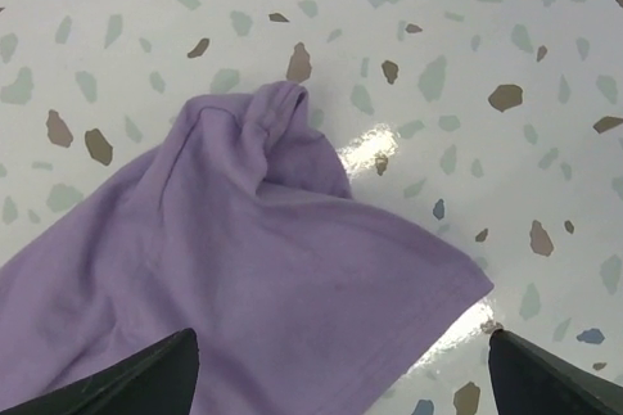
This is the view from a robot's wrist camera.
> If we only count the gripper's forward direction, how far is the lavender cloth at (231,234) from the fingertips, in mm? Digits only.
114
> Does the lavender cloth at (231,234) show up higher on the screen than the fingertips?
yes
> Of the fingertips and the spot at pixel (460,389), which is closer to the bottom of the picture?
the spot at pixel (460,389)
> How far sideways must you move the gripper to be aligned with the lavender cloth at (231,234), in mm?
left: 61
